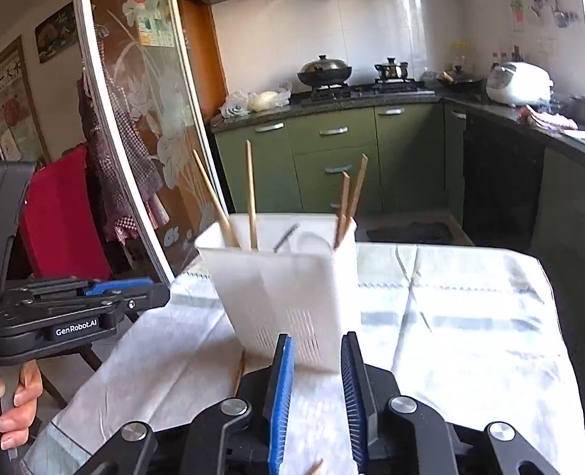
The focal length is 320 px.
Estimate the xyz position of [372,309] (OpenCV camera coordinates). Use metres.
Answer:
(0.101, 0.090, 0.394)

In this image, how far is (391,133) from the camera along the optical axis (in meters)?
1.652

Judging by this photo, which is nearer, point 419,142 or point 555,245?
point 555,245

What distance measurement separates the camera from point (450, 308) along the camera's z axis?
0.365 m

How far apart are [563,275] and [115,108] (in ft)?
4.907

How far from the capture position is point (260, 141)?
171.3cm

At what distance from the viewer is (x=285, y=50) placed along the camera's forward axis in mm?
1909

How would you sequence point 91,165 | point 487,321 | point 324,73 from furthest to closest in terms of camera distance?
point 324,73, point 91,165, point 487,321

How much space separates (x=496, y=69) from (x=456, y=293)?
138.8cm

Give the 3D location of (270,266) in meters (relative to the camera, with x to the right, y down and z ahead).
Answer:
(-0.018, 0.024, 0.265)

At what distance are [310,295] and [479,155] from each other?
1347 mm

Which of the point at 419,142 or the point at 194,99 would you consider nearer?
the point at 194,99

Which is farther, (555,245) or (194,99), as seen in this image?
(194,99)

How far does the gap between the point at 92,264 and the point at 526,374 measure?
1.377m

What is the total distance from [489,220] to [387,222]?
2.413ft

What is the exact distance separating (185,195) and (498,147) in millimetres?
1312

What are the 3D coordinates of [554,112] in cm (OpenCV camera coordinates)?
(107.4, -56.3, 95.2)

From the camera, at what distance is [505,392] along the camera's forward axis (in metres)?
0.245

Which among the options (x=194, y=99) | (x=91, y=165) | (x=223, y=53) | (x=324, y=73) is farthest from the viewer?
(x=223, y=53)

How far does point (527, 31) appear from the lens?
1.151 metres

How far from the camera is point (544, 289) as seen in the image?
1.132ft

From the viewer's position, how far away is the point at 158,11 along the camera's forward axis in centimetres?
112.2

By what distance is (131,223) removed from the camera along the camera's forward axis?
1296 millimetres
